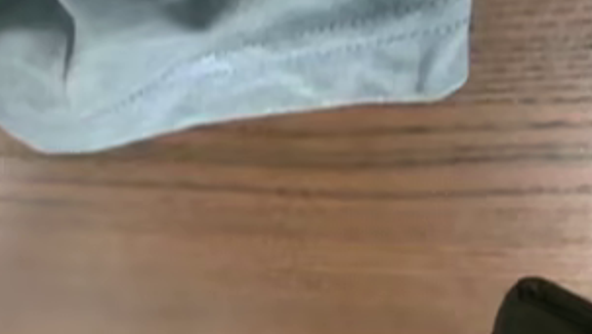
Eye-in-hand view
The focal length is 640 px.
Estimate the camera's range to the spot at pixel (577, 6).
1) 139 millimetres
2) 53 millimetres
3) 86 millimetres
1)
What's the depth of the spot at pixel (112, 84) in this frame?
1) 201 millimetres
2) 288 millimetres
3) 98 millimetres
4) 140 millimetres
4)
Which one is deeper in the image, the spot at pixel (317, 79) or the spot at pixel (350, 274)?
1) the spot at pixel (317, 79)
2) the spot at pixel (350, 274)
2)
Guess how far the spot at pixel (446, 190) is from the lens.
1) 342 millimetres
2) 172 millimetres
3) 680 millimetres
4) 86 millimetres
2)
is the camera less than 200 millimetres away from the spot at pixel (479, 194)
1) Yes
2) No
1)
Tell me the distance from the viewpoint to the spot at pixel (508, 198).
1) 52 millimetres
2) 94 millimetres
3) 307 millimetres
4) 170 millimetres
4)
